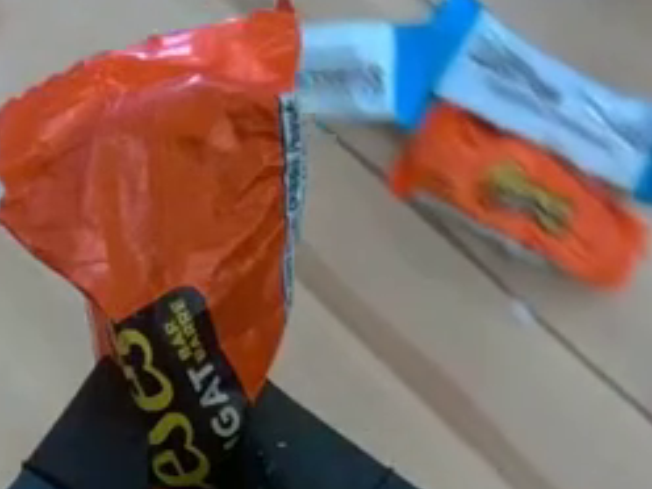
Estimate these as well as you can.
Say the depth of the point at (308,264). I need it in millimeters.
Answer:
296 mm.
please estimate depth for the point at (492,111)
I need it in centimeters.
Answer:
28.7 cm.
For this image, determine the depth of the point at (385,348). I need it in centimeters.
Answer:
29.2 cm.
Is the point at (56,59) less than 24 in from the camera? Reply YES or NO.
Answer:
YES.
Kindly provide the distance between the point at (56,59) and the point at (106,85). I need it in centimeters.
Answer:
23.8 cm.
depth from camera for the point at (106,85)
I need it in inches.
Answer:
3.4 in.
